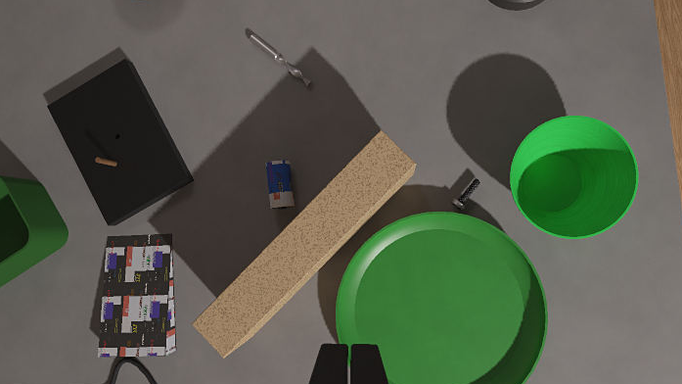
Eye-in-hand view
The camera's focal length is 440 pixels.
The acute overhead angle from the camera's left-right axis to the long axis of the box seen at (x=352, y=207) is 45°.
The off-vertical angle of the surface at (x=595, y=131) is 19°.
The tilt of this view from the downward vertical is 9°.
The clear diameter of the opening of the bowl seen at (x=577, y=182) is 0.11 m.
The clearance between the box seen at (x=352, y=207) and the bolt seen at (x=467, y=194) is 0.05 m.
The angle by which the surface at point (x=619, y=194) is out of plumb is 20°.
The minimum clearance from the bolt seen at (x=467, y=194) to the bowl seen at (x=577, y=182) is 0.03 m.
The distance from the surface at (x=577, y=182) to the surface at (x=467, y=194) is 0.12 m.
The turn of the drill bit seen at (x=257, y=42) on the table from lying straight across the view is 39°.
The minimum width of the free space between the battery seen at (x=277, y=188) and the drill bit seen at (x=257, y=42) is 0.09 m.
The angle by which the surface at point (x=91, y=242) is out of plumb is 90°.
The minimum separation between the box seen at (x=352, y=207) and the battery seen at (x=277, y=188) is 0.02 m.
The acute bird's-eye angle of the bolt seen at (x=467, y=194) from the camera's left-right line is 50°.
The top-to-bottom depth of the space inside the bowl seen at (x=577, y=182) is 0.06 m.
